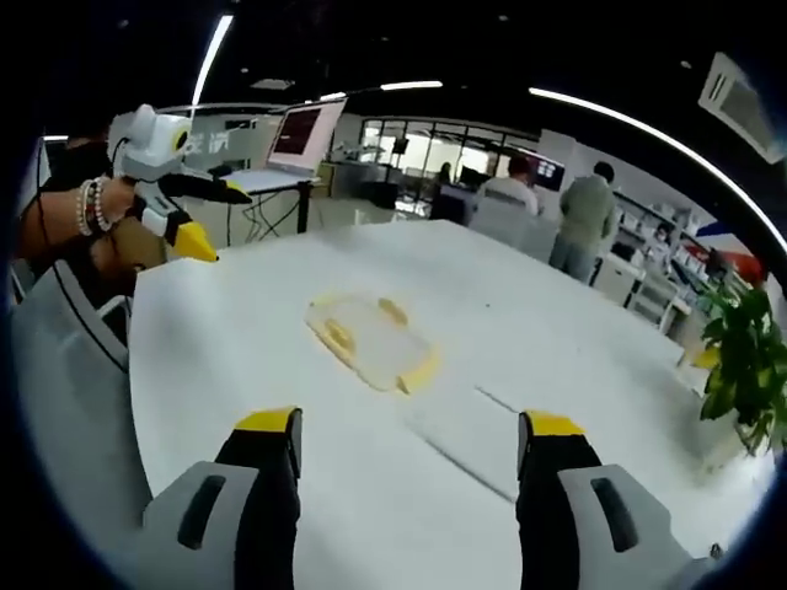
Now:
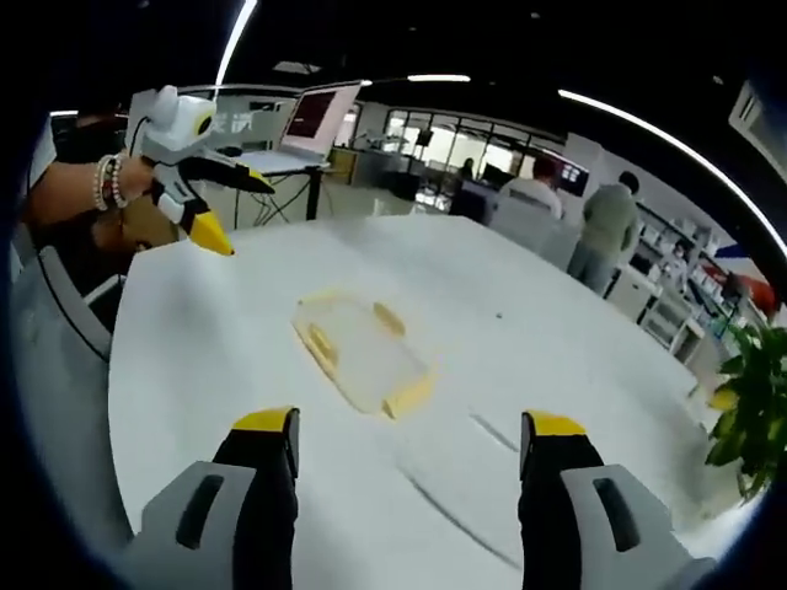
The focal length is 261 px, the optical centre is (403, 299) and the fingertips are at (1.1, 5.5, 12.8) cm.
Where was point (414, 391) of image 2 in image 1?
[422, 370]
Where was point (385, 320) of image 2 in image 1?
[390, 312]
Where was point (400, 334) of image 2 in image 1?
[403, 324]
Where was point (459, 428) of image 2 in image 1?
[466, 399]
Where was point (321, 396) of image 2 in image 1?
[340, 380]
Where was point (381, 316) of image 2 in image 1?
[387, 309]
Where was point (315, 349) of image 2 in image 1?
[331, 342]
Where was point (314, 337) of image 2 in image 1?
[331, 331]
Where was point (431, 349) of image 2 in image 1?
[433, 336]
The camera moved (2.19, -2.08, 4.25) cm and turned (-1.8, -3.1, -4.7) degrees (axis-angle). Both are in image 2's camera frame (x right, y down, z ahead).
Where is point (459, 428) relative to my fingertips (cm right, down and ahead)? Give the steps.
Same point in image 1: (466, 399)
Lens distortion: too large to triangulate
Depth ≈ 24.8 cm
Right of the camera ≈ 5.9 cm
Down from the camera ≈ 13.7 cm
From the fingertips = (right, down, depth) - fingertips = (5.9, 13.7, 24.8) - (1.1, 5.5, 12.8) = (4.8, 8.2, 12.0) cm
Between the fingers? no
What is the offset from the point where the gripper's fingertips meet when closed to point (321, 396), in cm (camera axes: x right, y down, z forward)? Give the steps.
Same point in image 1: (340, 380)
Lens distortion: too large to triangulate
Depth ≈ 24.3 cm
Right of the camera ≈ -8.4 cm
Down from the camera ≈ 9.9 cm
From the fingertips = (right, down, depth) - fingertips = (-8.4, 9.9, 24.3) - (1.1, 5.5, 12.8) = (-9.5, 4.4, 11.5) cm
Between the fingers? no
